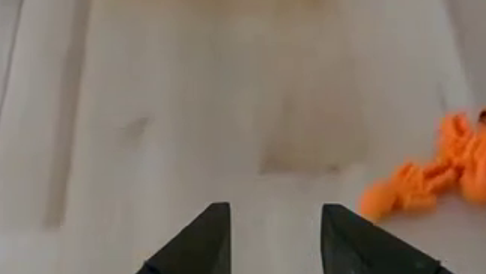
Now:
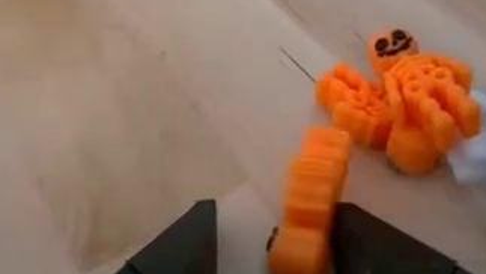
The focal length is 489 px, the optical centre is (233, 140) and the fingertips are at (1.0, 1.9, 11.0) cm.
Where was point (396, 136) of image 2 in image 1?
[463, 176]
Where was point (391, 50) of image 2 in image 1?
out of view
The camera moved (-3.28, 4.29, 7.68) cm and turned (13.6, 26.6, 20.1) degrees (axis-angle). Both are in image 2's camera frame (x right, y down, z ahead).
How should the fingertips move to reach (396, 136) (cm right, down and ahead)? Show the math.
Match in image 1: (463, 176)
Lens distortion: small
With the camera's turn undone = (463, 176) rotated by (-13.6, -26.6, -20.1) degrees = (245, 248)
Shift in x = 245 - 396 = -151 px
Pixels from centre = 245 - 233 = 12 px
Depth = (focal length × move right - pixels from centre × move ahead) / shift = (489 × (-3.28) - 12 × 7.68) / (-151) = (-1603.92 - 92.16) / (-151) = -1696.08 / (-151) = 11.2 cm
Right of the camera = (x - centre x) × depth / focal length = (396 - 233) × 11.2 / 489 = 3.7 cm
Down from the camera = (y - centre y) × depth / focal length = (136 - 140) × 11.2 / 489 = -0.1 cm
Offset = (right, down, depth) - fingertips = (3.7, -0.1, 11.2) - (1.0, 1.9, 11.0) = (2.7, -2.0, 0.2) cm
Between the fingers? maybe
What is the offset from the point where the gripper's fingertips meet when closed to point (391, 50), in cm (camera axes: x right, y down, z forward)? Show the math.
Match in image 1: out of view, so can't triangulate
Estimated depth ≈ 11.7 cm
Right of the camera = (x - centre x) × depth / focal length = (391 - 233) × 11.7 / 489 = 3.8 cm
Down from the camera = (y - centre y) × depth / focal length = (50 - 140) × 11.7 / 489 = -2.2 cm
Offset = (right, down, depth) - fingertips = (3.8, -2.2, 11.7) - (1.0, 1.9, 11.0) = (2.8, -4.1, 0.7) cm
Between the fingers? no
